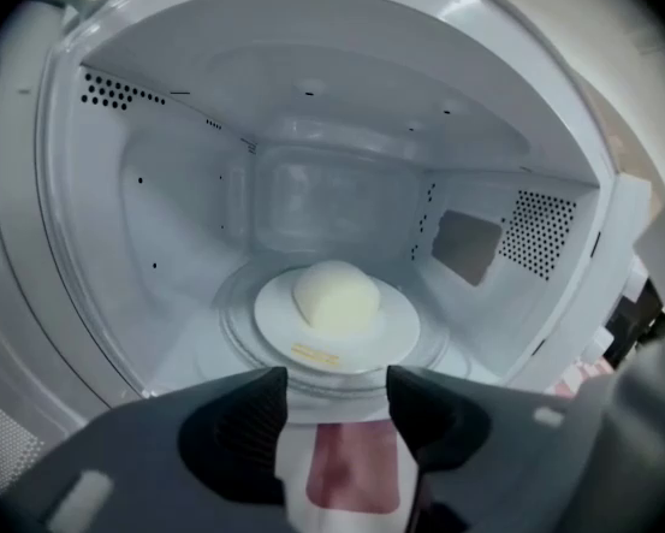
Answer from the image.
Prompt: Range to the dish @ x=392, y=329, in cm? Digits only.
Response: 16.7

Prompt: Estimate how far from the lens point x=250, y=205 is. (Unit: cm) Digits only.
Response: 27.2

Prompt: Estimate depth: point x=235, y=119. (Unit: cm) Digits only.
Response: 15.2

